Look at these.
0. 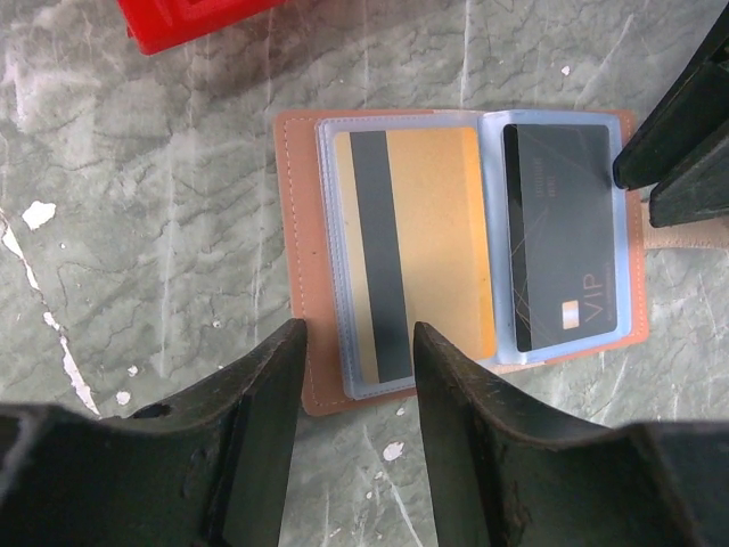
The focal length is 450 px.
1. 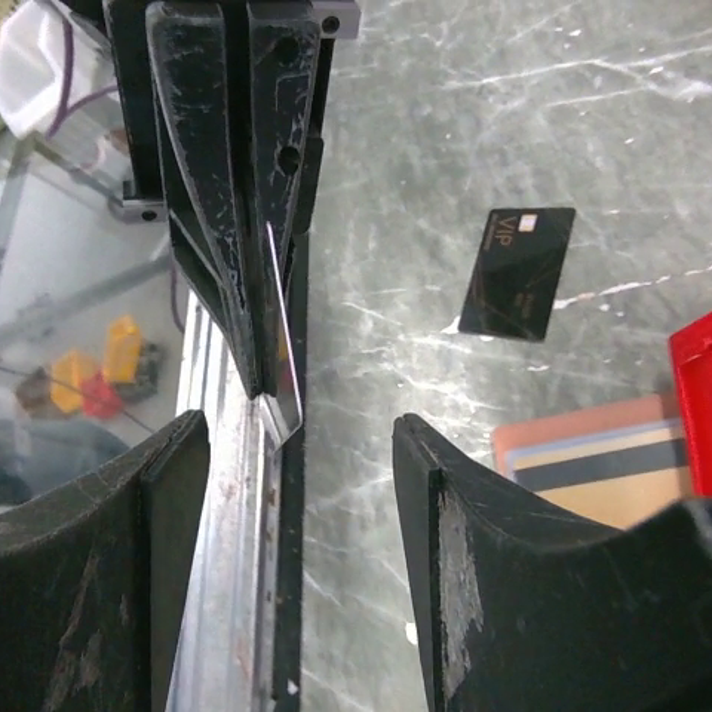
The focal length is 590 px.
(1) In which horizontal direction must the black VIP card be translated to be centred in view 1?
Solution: Left
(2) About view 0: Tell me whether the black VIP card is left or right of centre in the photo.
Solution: Right
